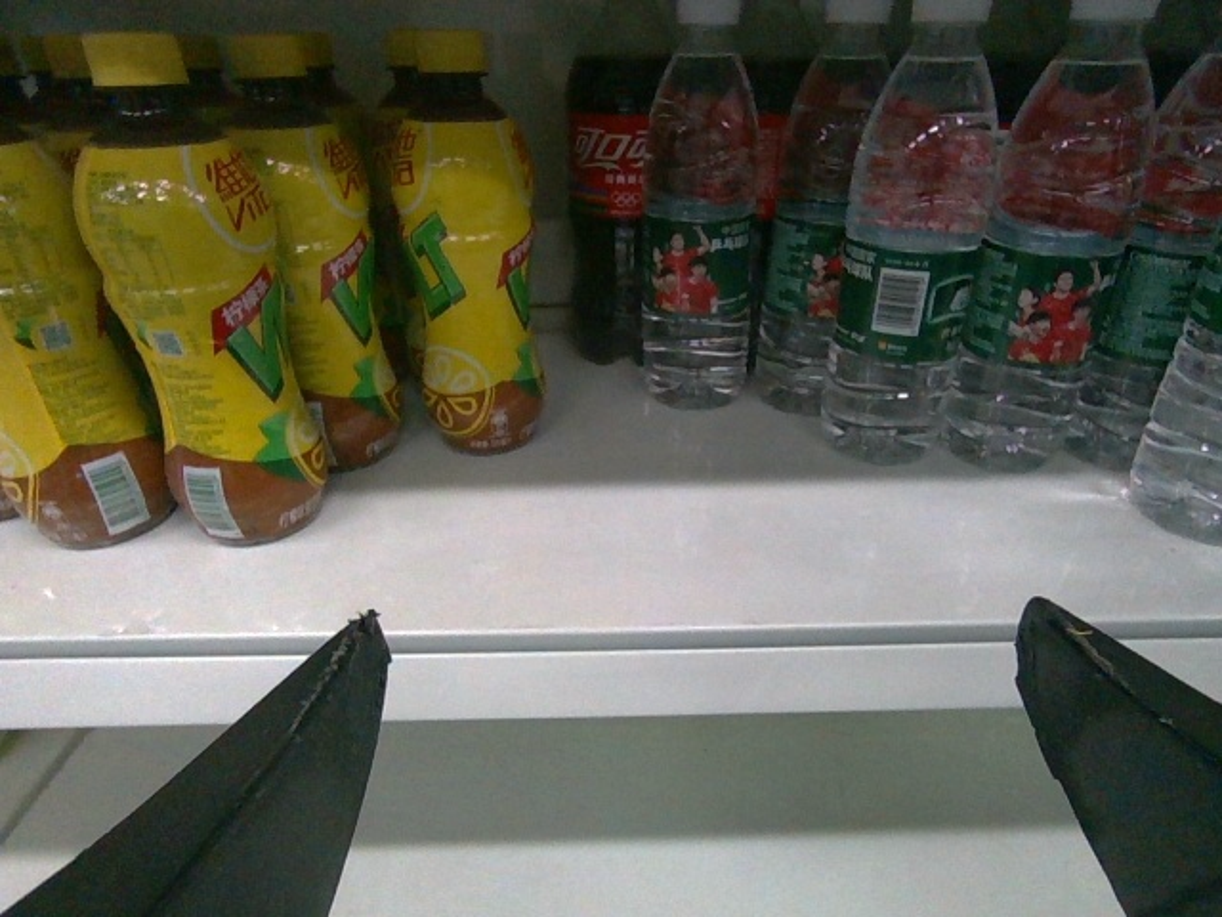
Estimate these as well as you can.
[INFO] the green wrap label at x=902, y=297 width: 5.9 cm.
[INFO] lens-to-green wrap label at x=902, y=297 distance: 36.6 cm.
